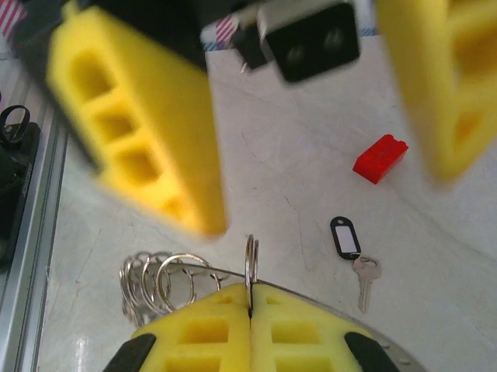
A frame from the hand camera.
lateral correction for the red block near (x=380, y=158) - Right
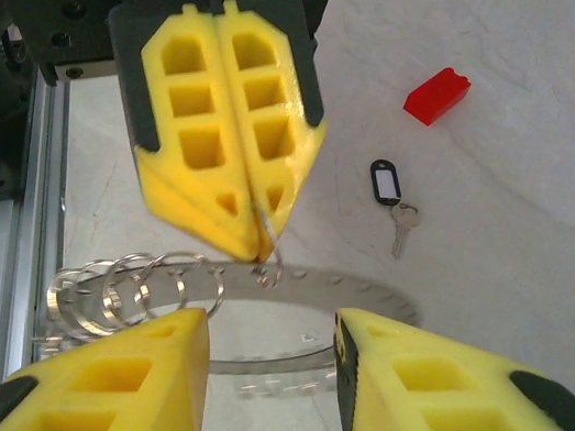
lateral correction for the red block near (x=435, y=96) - Right
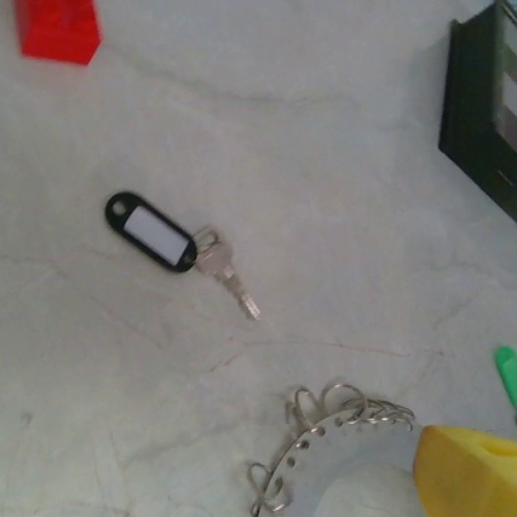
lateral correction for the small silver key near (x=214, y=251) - Right
